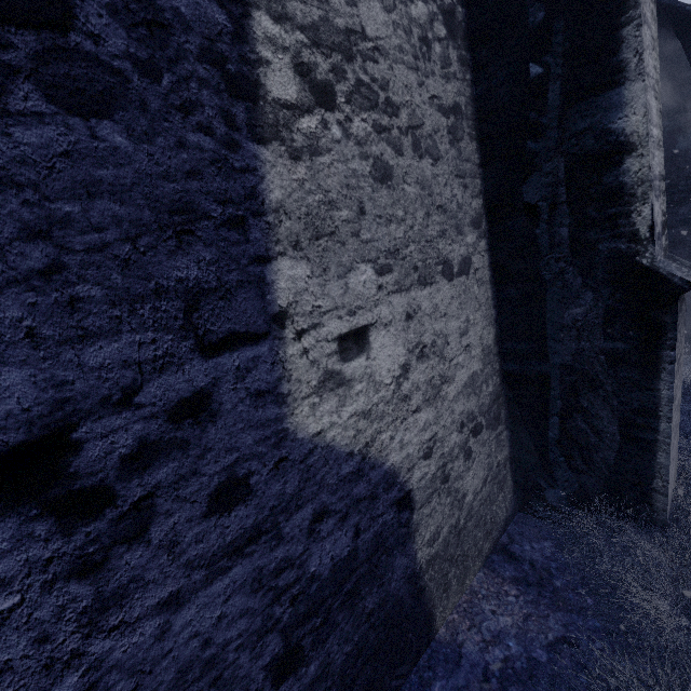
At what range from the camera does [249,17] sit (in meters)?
1.46

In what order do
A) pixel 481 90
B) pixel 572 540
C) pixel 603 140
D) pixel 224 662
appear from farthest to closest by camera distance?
pixel 572 540 → pixel 481 90 → pixel 603 140 → pixel 224 662

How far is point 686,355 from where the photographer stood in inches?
217

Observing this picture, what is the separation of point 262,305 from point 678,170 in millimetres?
6628

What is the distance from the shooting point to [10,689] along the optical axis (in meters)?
1.05

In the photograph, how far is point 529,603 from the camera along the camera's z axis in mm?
2713

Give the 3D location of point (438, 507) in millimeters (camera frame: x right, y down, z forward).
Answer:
(698, 1215, 2584)

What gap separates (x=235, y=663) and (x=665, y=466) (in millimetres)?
3065

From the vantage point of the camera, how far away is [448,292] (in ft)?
8.39

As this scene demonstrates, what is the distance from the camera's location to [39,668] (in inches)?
42.9

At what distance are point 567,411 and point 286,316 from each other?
261cm

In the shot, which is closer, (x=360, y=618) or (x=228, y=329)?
(x=228, y=329)

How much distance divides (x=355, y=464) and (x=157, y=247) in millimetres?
1472

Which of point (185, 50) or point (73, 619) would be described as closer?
point (73, 619)

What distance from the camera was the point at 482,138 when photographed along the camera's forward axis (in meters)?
2.77

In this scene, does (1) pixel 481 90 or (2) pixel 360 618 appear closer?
(2) pixel 360 618

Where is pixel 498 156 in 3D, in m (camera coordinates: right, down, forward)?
(1.20, -1.49, 2.72)

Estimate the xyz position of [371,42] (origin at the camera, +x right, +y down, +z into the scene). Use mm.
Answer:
(149, -1703, 1942)

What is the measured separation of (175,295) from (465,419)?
92.0 inches

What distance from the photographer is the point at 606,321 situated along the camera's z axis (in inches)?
99.7

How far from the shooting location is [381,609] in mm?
2188

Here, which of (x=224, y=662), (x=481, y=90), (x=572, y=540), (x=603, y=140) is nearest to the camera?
(x=224, y=662)

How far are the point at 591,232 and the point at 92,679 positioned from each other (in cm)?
348
